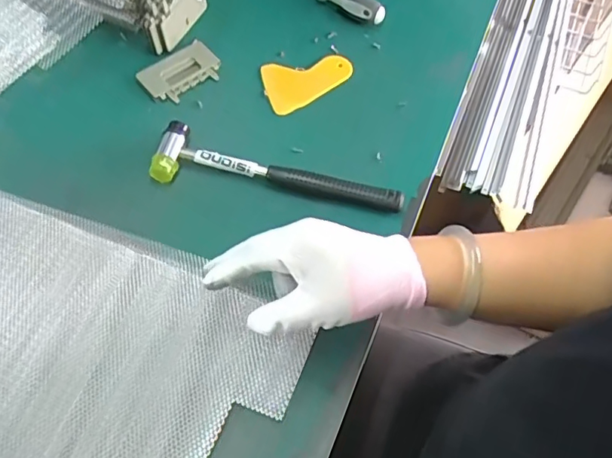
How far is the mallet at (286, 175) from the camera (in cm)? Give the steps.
Edges: (160, 136), (399, 211)
Actual size ≈ 24.6 cm
Apparent size = sqrt((399 - 160)^2 + (211 - 136)^2) = 250 px
Focal length ≈ 540 px
Distance = focal length * actual size / apparent size = 540 * 24.6 / 250 = 53.1 cm
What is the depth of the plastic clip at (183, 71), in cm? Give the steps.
Edges: (148, 93), (215, 55)
Actual size ≈ 8.5 cm
Apparent size = sqrt((215 - 148)^2 + (93 - 55)^2) = 77 px
Distance = focal length * actual size / apparent size = 540 * 8.5 / 77 = 59.6 cm
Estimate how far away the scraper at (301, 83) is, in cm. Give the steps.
Edges: (262, 84), (353, 72)
Actual size ≈ 10.2 cm
Apparent size = sqrt((353 - 262)^2 + (84 - 72)^2) = 92 px
Distance = focal length * actual size / apparent size = 540 * 10.2 / 92 = 59.9 cm
